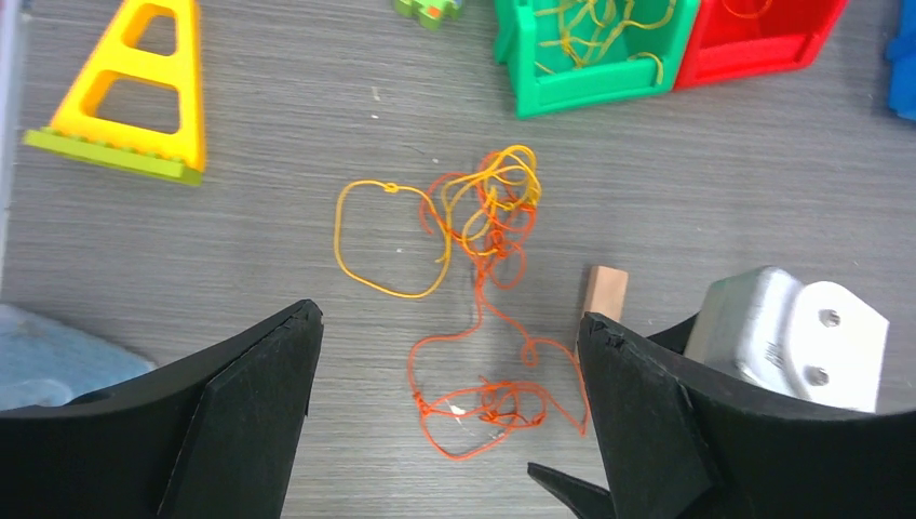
### Is the strip of image to the left of the red bin at x=742, y=49 narrower than the strip to its right?
no

### If I nudge the yellow triangle at x=119, y=62 horizontally to increase its separation from the gripper, does it move left or right?
left

### If this photo were cropped to just its left half, would most of the yellow triangle at x=119, y=62 survive the crop?
yes

